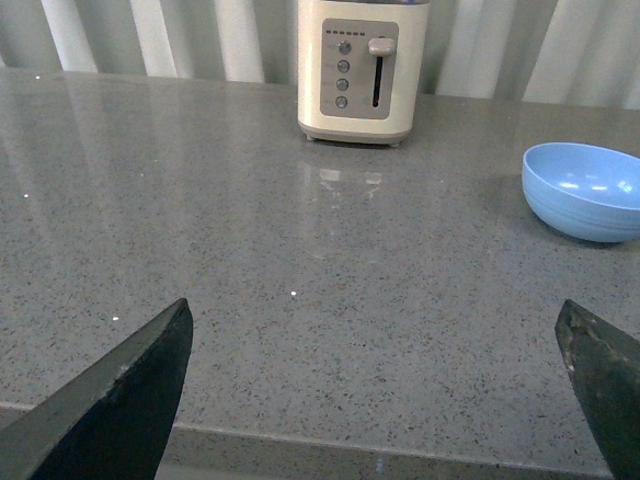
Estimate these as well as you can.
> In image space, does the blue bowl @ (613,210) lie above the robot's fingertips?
yes
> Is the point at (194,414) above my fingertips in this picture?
no
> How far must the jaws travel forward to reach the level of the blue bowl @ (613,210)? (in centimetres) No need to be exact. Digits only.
23
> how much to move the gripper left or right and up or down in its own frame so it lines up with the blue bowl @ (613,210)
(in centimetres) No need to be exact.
22 to the right, 9 down
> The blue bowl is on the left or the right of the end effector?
right
